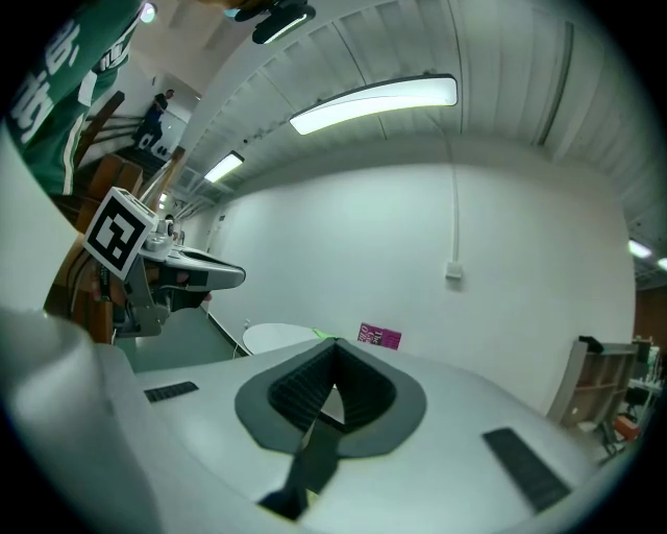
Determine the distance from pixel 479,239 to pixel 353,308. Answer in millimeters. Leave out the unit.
928
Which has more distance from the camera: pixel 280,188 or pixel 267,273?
pixel 280,188
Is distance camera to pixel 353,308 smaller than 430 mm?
Nope
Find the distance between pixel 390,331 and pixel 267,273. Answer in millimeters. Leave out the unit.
1305
